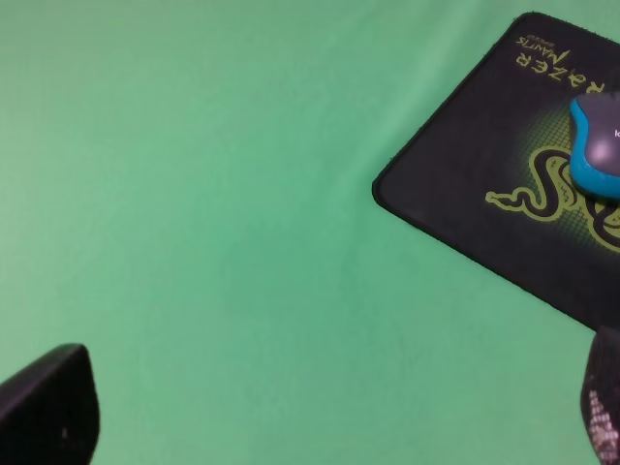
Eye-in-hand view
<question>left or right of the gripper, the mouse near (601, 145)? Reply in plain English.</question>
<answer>Relative to the gripper, the mouse near (601, 145) is on the right.</answer>
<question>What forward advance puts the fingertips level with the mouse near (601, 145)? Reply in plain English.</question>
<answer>The fingertips would draw level with the mouse near (601, 145) after a forward move of 28.9 cm.</answer>
